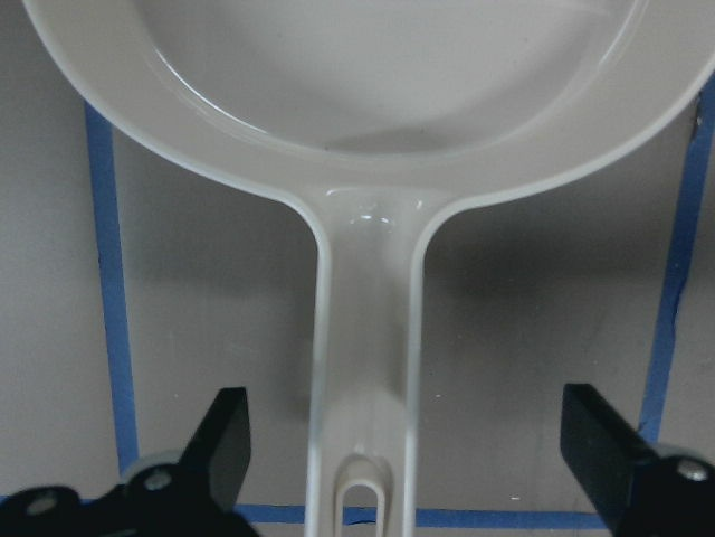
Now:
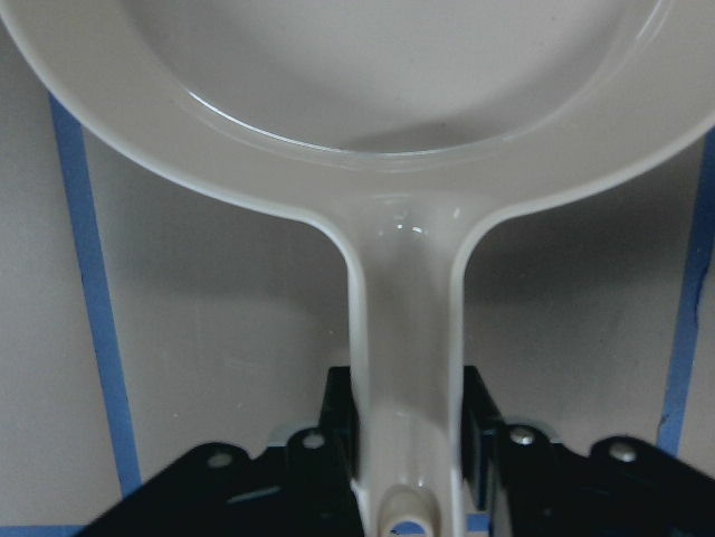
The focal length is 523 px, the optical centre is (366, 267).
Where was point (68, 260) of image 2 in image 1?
[87, 241]
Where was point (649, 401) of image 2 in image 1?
[627, 408]
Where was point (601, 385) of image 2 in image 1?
hidden
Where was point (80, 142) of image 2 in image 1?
[109, 132]
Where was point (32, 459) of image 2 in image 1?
[37, 430]
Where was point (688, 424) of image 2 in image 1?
[665, 433]
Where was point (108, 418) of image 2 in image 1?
[112, 395]
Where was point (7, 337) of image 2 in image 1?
[24, 310]
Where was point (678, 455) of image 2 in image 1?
hidden
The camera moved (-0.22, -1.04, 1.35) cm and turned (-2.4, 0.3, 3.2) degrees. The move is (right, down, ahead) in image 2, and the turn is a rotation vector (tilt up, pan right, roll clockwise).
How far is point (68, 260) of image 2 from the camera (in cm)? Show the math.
In image 1: (87, 241)
Lens distortion: small
With the camera's turn undone = (87, 241) rotated by (2.4, -0.3, -3.2) degrees = (81, 235)
Disparity in y = 235 - 260 = -25 px
Pixels from centre = 235 - 267 = -32 px
Depth = (focal length × move down - pixels from centre × move ahead) / disparity = (523 × (-1.04) - (-32) × 1.35) / (-25) = (-543.92 - (-43.2)) / (-25) = -500.72 / (-25) = 20.0 cm
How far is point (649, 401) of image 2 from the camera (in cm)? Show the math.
In image 1: (627, 408)
Lens distortion: small
With the camera's turn undone = (627, 408) rotated by (2.4, -0.3, -3.2) degrees = (628, 370)
Disparity in y = 370 - 401 = -31 px
Pixels from centre = 370 - 267 = 103 px
Depth = (focal length × move down - pixels from centre × move ahead) / disparity = (523 × (-1.04) - 103 × 1.35) / (-31) = (-543.92 - 139.05) / (-31) = -682.97 / (-31) = 22.0 cm
